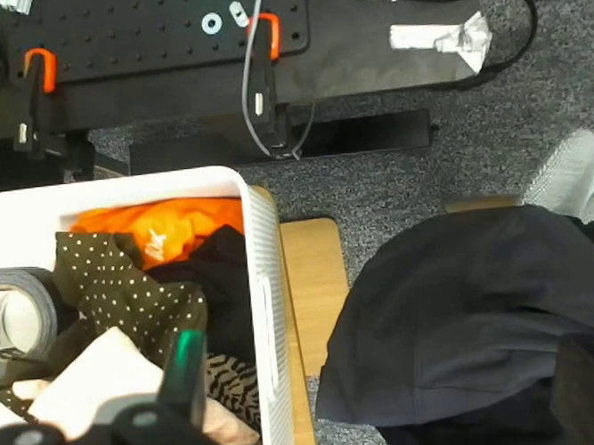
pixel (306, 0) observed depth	61.7 cm
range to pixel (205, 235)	63.6 cm
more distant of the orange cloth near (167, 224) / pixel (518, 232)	The orange cloth near (167, 224)
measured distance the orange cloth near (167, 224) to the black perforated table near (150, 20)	19.7 cm
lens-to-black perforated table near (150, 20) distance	63.5 cm
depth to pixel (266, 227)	60.2 cm
